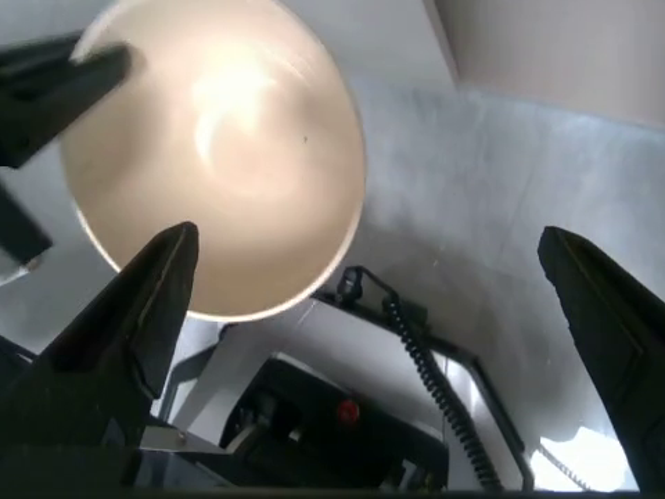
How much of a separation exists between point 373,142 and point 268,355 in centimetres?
42.4

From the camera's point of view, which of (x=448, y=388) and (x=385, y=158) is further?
(x=385, y=158)

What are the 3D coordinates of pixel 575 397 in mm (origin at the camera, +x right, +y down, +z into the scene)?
(381, 231, 700)

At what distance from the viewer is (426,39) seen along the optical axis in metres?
0.48

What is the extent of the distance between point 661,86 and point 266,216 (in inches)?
22.30

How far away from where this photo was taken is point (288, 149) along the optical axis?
26.7 centimetres

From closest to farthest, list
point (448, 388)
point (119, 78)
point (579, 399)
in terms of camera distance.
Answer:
point (119, 78) < point (448, 388) < point (579, 399)

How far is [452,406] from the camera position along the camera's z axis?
0.53 meters

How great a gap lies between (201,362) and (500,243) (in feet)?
1.71

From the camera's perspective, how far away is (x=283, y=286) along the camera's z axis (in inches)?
9.68

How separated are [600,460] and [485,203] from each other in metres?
0.44

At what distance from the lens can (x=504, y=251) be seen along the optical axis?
0.74 m

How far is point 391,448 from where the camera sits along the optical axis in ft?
1.90

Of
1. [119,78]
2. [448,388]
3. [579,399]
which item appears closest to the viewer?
[119,78]

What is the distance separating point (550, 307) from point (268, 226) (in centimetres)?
59.1

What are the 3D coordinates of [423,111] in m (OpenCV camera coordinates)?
(0.159, -0.242, 0.790)

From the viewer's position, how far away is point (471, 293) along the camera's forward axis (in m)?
0.76

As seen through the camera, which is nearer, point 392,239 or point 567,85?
point 567,85

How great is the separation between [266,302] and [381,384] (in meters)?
0.38

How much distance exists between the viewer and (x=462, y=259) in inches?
30.22

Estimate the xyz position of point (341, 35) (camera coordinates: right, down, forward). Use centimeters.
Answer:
(1.1, -26.1, 54.9)

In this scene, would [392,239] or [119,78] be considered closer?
[119,78]

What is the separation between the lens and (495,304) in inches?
29.36
